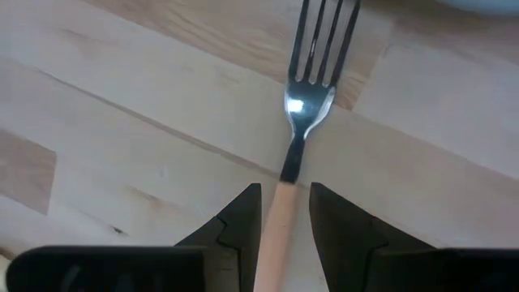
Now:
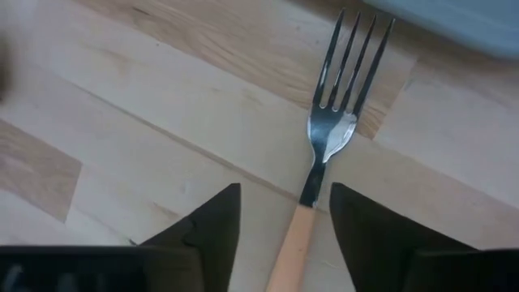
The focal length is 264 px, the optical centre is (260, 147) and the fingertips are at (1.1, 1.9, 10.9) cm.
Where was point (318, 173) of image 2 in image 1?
[298, 148]
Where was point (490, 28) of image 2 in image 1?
out of view
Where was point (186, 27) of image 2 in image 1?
[151, 1]
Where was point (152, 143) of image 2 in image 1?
[127, 129]
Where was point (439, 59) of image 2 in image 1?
[418, 20]
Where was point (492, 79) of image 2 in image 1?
[475, 39]
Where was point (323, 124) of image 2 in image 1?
[300, 98]
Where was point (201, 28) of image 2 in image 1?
[167, 3]
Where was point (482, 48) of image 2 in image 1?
[462, 3]
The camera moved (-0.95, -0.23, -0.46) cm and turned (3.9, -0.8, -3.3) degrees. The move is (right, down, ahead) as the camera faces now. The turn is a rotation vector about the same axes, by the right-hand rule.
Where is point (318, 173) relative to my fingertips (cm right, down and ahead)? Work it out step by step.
In image 1: (298, 148)
Lens distortion: small
Without the rotation = (298, 148) rotated by (-3.9, 0.8, 3.3) degrees = (301, 168)
Shift in x = 301 - 318 = -17 px
Pixels from centre = 301 - 260 = 41 px
Depth = (focal length × move right - pixels from centre × move ahead) / shift = (264 × (-0.95) - 41 × (-0.46)) / (-17) = (-250.8 - (-18.86)) / (-17) = -231.94 / (-17) = 13.6 cm
Right of the camera = (x - centre x) × depth / focal length = (318 - 260) × 13.6 / 264 = 3.0 cm
Down from the camera = (y - centre y) × depth / focal length = (173 - 147) × 13.6 / 264 = 1.3 cm
From the fingertips = (right, down, depth) - fingertips = (3.0, 1.3, 13.6) - (1.1, 1.9, 10.9) = (1.9, -0.6, 2.7) cm
Between the fingers? no
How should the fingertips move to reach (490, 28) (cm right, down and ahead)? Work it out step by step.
In image 1: out of view, so can't triangulate
Estimated depth ≈ 9.4 cm
Right of the camera = (x - centre x) × depth / focal length = (490 - 260) × 9.4 / 264 = 8.2 cm
Down from the camera = (y - centre y) × depth / focal length = (28 - 147) × 9.4 / 264 = -4.2 cm
From the fingertips = (right, down, depth) - fingertips = (8.2, -4.2, 9.4) - (1.1, 1.9, 10.9) = (7.1, -6.1, -1.5) cm
Between the fingers? no
